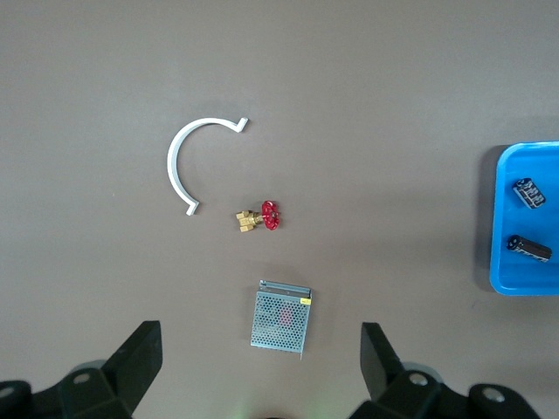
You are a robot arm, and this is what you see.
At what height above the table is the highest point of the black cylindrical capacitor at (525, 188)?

approximately 3.1 cm

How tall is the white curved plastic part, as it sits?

approximately 2.5 cm

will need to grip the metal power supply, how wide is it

approximately 9.8 cm

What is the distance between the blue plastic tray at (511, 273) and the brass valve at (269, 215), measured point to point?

approximately 45.1 cm

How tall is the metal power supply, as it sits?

approximately 3.8 cm

